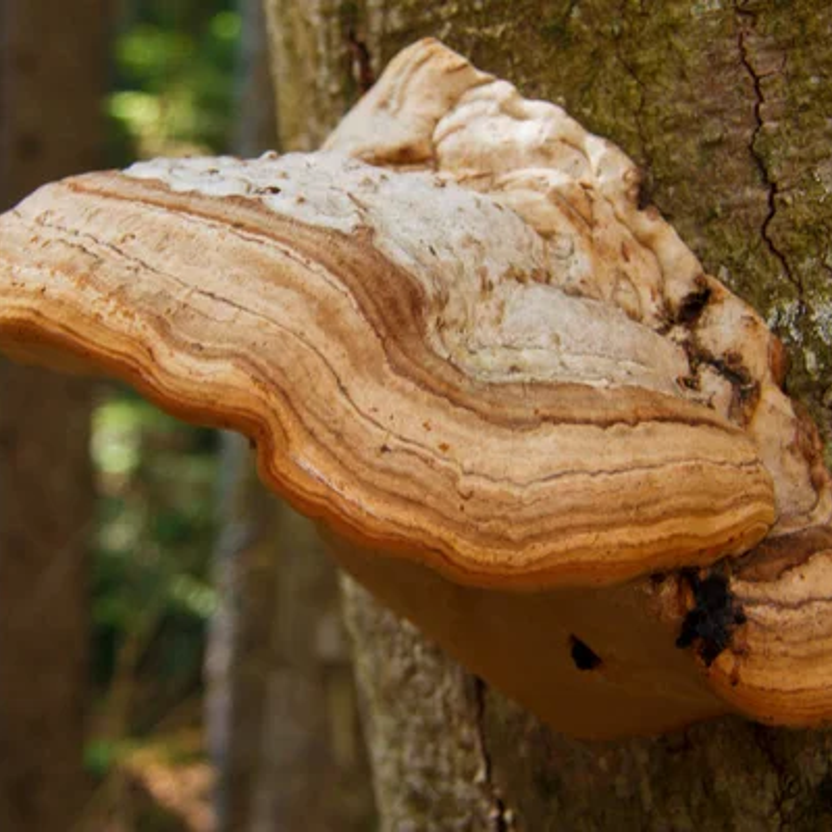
In the real scene, the shelf mushroom @ x=475, y=398 and the dark spot on fungus @ x=710, y=614 are separated by 78 mm, point to point.
In the real scene, the spot at pixel x=830, y=521 and the spot at pixel x=614, y=346 are separated by 70 mm, point to point.
In the real scene, the spot at pixel x=830, y=277 and the spot at pixel x=718, y=102 are separated by 56 mm, point to point.
